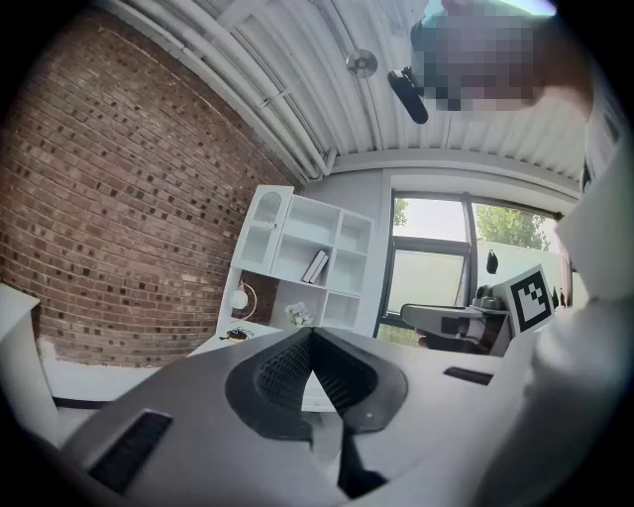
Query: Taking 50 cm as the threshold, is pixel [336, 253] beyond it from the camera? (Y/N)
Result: Y
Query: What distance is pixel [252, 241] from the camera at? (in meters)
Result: 0.998 m from the camera.
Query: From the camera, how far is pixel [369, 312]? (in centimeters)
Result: Approximately 123.3 cm.
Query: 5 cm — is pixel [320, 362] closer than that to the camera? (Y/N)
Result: N
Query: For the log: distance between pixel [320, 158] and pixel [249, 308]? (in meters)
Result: About 1.722 m.
